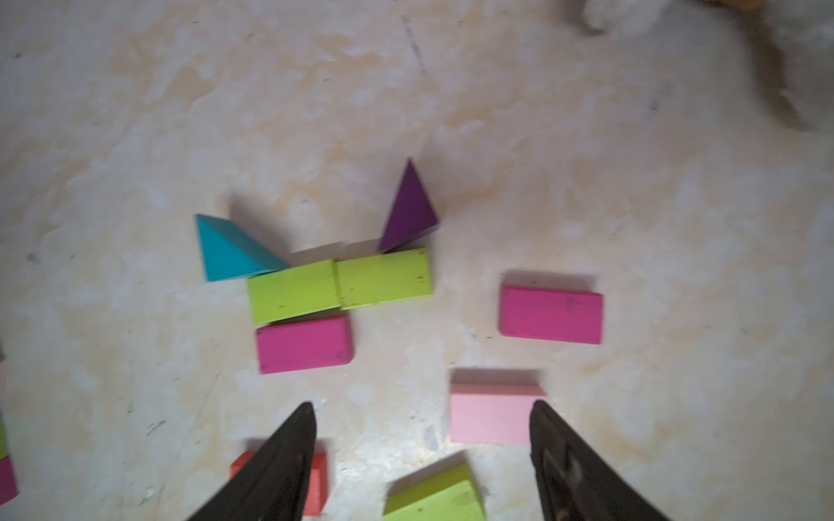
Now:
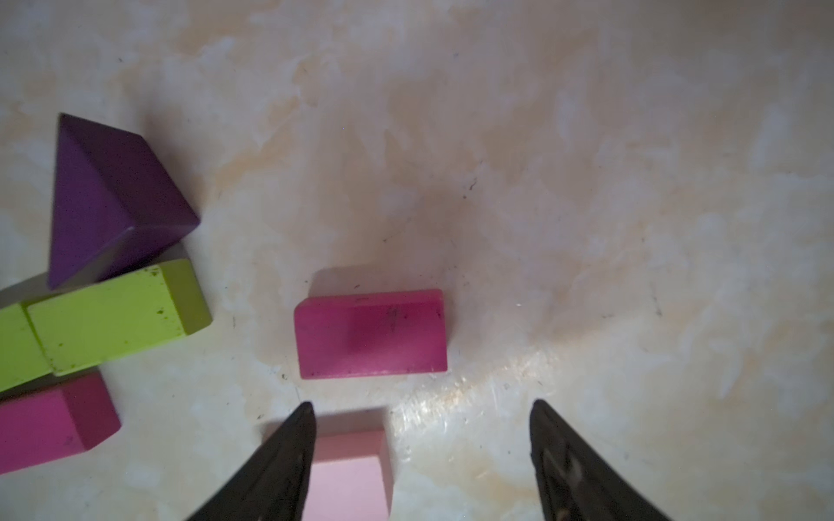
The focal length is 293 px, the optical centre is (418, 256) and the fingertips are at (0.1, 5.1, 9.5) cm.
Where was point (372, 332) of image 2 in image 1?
[555, 311]
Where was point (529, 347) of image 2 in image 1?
[649, 341]
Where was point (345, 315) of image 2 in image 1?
[539, 298]
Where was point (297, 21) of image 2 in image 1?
[522, 116]
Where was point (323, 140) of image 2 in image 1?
[527, 186]
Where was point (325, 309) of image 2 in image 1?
[526, 291]
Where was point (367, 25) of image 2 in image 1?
[564, 124]
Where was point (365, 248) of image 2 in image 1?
[544, 258]
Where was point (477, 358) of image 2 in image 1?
[611, 342]
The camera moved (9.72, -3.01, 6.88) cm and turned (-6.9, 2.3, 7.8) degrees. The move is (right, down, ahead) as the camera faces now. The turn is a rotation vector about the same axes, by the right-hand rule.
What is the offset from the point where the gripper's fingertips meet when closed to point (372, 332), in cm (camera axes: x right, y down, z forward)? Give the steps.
Match in image 1: (555, 311)
Lens distortion: small
With the camera's turn undone = (555, 311) rotated by (6.9, -2.3, -7.8) degrees = (543, 257)
Disparity in x = 543 − 372 = 171 px
Pixels from centre = 543 − 418 = 125 px
Depth = (focal length × move right − pixels from centre × move ahead) ÷ disparity = (293 × 9.72 − 125 × 6.88) ÷ 171 = (2847.96 − 860) ÷ 171 = 1987.96 ÷ 171 = 11.6 cm
Right of the camera ≈ -1.9 cm
Down from the camera ≈ 2.8 cm
Offset = (right, down, depth) − fingertips = (-1.9, 2.8, 11.6) − (0.1, 5.1, 9.5) = (-2.0, -2.3, 2.1) cm
Would closing now pinch that exact spot? no
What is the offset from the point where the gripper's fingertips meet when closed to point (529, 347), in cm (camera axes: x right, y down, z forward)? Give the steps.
Match in image 1: (649, 341)
Lens distortion: small
With the camera's turn undone = (649, 341) rotated by (6.9, -2.3, -7.8) degrees = (633, 273)
Disparity in x = 633 − 529 = 104 px
Pixels from centre = 633 − 418 = 215 px
Depth = (focal length × move right − pixels from centre × move ahead) ÷ disparity = (293 × 9.72 − 215 × 6.88) ÷ 104 = (2847.96 − 1479.2) ÷ 104 = 1368.76 ÷ 104 = 13.2 cm
Right of the camera ≈ 5.0 cm
Down from the camera ≈ 3.9 cm
Offset = (right, down, depth) − fingertips = (5.0, 3.9, 13.2) − (0.1, 5.1, 9.5) = (4.9, -1.2, 3.7) cm
Would closing now pinch that exact spot? no
